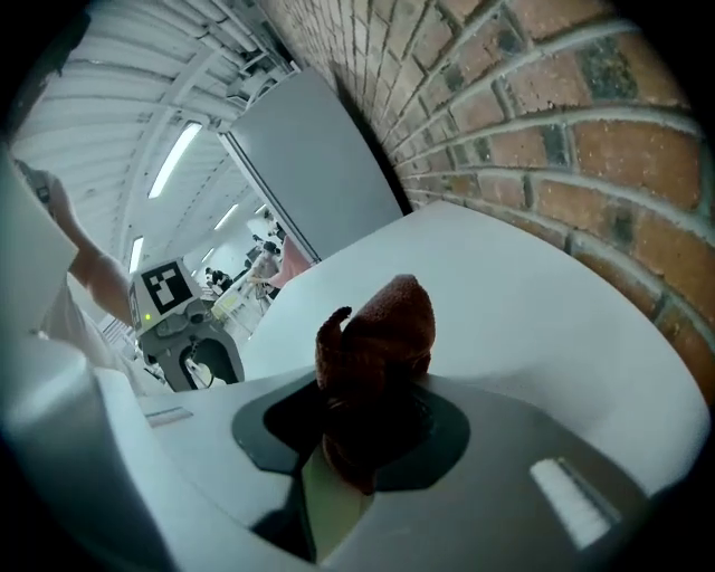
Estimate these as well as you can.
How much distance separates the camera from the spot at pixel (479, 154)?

It's 18.6 cm away.

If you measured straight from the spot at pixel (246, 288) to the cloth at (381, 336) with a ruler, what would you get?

My estimate is 334.9 cm.

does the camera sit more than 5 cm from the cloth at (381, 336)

yes

